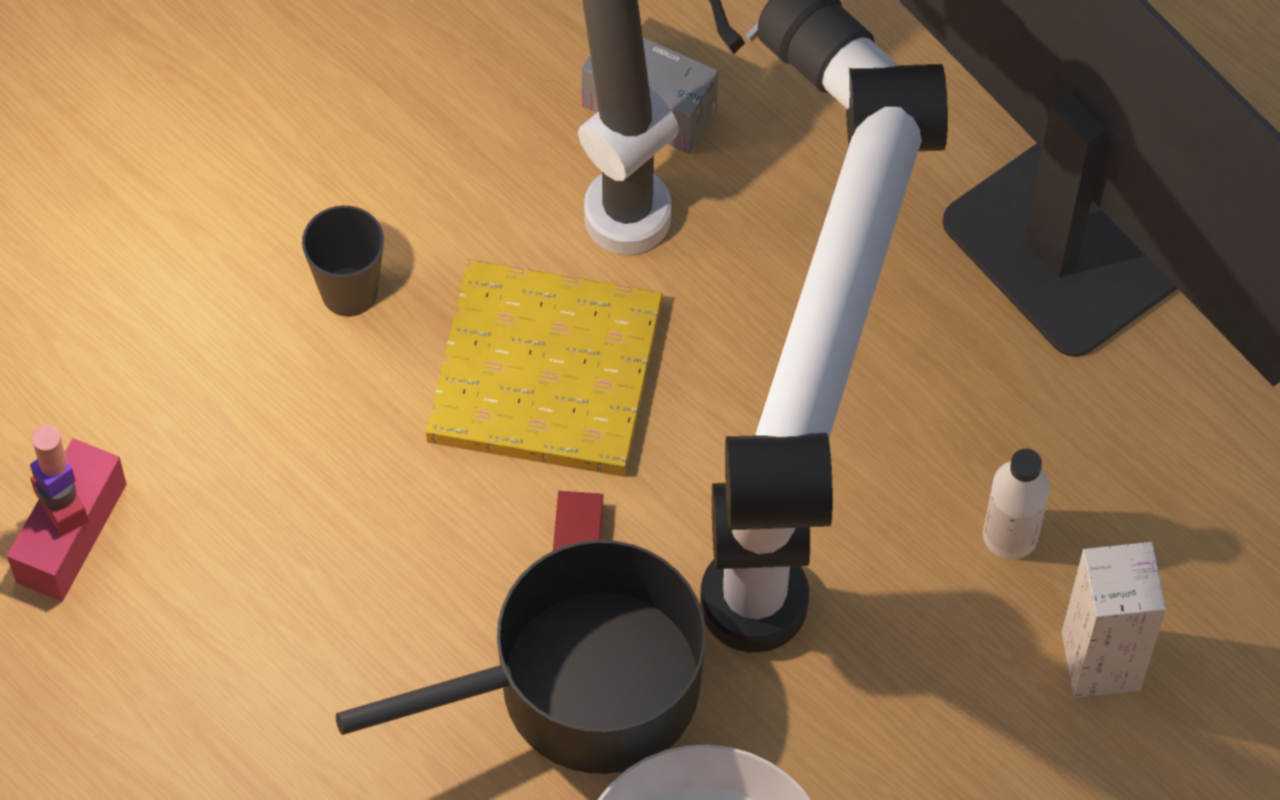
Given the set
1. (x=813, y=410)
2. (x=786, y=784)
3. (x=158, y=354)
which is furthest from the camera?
(x=158, y=354)

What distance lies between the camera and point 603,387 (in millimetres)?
3894

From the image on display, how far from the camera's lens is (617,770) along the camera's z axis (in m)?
3.72

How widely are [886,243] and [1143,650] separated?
0.49 meters

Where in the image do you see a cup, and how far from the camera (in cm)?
(345, 258), 396.3 cm

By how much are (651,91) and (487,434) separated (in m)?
0.38

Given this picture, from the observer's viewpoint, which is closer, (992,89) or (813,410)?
(813,410)

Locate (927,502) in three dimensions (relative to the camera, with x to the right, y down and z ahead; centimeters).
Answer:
(28.9, 10.3, 386.4)

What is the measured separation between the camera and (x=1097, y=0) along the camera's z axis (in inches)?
141.85

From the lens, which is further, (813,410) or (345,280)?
(345,280)

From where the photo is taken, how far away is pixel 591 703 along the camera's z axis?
12.329 feet

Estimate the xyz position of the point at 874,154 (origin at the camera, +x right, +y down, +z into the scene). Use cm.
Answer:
(21.6, -22.7, 354.9)

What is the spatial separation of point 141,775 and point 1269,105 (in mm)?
1382

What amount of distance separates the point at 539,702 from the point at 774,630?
0.788 ft

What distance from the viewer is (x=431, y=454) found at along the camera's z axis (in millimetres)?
3885

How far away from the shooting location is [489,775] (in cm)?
372.7

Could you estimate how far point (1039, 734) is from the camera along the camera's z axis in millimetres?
3751

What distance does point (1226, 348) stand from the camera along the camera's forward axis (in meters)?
3.95

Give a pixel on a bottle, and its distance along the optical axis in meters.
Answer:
(1016, 506), 3.733 meters
